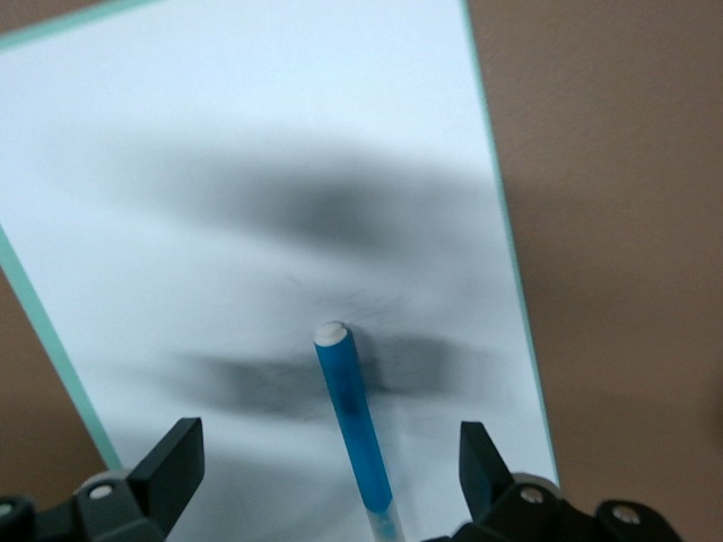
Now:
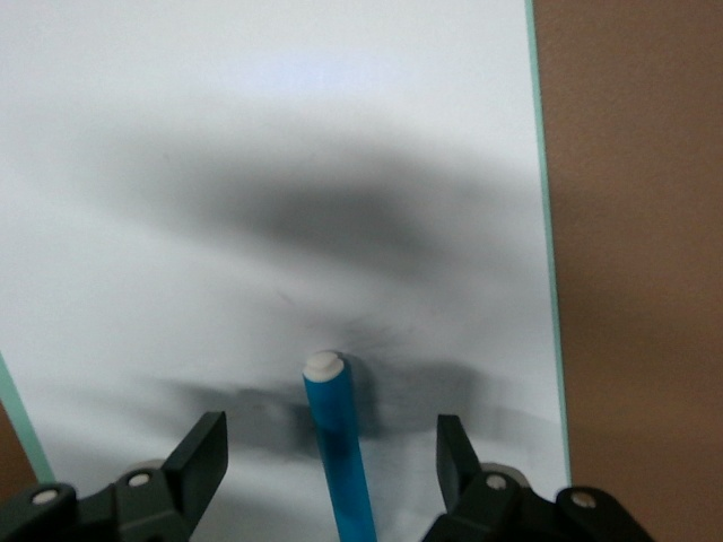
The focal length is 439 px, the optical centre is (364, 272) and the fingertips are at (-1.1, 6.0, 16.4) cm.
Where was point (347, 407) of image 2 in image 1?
[353, 369]
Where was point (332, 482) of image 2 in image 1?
[348, 439]
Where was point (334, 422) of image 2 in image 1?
[344, 384]
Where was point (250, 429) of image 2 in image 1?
[272, 394]
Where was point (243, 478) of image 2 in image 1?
[266, 442]
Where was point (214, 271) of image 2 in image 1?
[229, 260]
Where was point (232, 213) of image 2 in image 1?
[240, 212]
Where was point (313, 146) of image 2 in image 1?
[305, 156]
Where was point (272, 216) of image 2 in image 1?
[275, 213]
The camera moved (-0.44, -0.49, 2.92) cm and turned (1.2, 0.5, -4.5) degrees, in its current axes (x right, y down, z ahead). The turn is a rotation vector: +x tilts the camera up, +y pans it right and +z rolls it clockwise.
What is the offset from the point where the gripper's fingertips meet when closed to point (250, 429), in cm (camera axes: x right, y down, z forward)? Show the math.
Same point in image 1: (272, 394)
Lens distortion: small
With the camera's turn undone = (272, 394) rotated by (-1.2, -0.5, 4.5) degrees = (258, 396)
Disparity in y = 396 - 429 = -33 px
Pixels from centre = 396 - 272 = 124 px
Depth = (focal length * move down - pixels from centre * move ahead) / disparity = (439 * (-0.49) - 124 * 2.92) / (-33) = (-215.11 - 362.08) / (-33) = -577.19 / (-33) = 17.5 cm
Right of the camera = (x - centre x) * depth / focal length = (250 - 364) * 17.5 / 439 = -4.5 cm
Down from the camera = (y - centre y) * depth / focal length = (429 - 272) * 17.5 / 439 = 6.3 cm
From the fingertips = (right, down, depth) - fingertips = (-4.5, 6.3, 17.5) - (-1.1, 6.0, 16.4) = (-3.4, 0.3, 1.1) cm
Between the fingers? maybe
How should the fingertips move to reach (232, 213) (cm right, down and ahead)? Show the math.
Same point in image 1: (240, 212)
Lens distortion: small
With the camera's turn undone = (240, 212) rotated by (-1.2, -0.5, 4.5) degrees = (241, 212)
Disparity in x = 241 - 232 = 9 px, too small to triangulate
Depth: about 15.5 cm
Right of the camera = (x - centre x) * depth / focal length = (232 - 364) * 15.5 / 439 = -4.7 cm
Down from the camera = (y - centre y) * depth / focal length = (213 - 272) * 15.5 / 439 = -2.1 cm
From the fingertips = (right, down, depth) - fingertips = (-4.7, -2.1, 15.5) - (-1.1, 6.0, 16.4) = (-3.6, -8.1, -0.9) cm
Between the fingers? no
